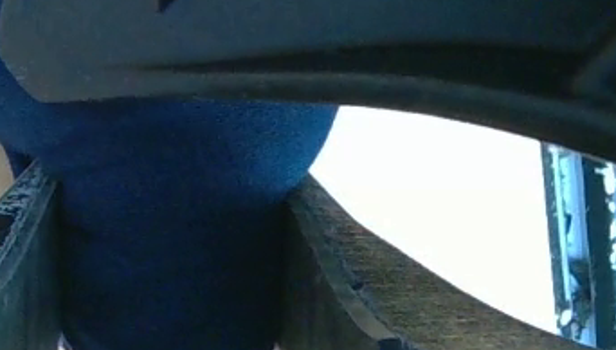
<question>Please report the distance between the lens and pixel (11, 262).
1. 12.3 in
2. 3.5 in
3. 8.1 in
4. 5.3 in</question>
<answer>2</answer>
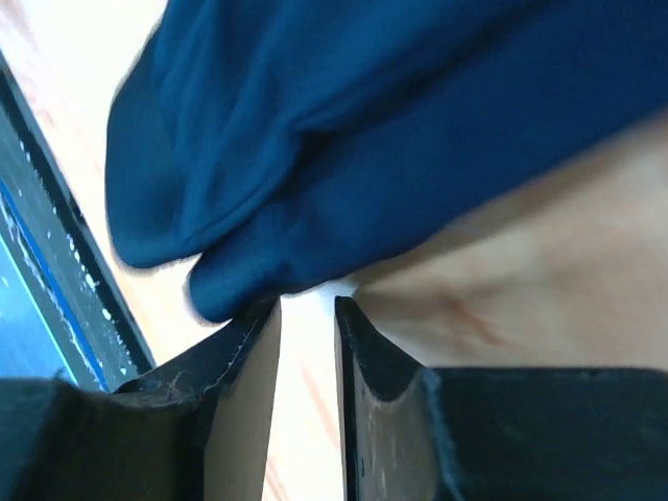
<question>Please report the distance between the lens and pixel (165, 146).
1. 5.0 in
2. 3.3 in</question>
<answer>1</answer>
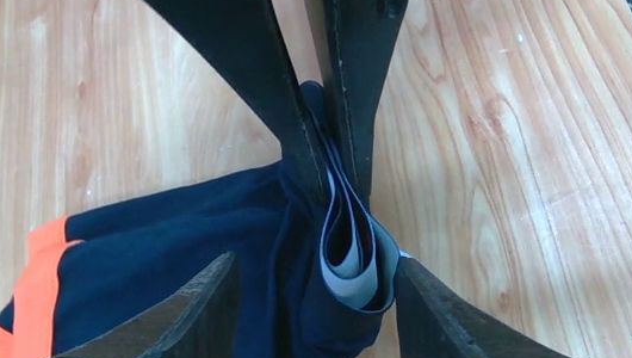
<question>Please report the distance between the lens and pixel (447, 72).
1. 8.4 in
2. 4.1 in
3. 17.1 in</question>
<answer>1</answer>
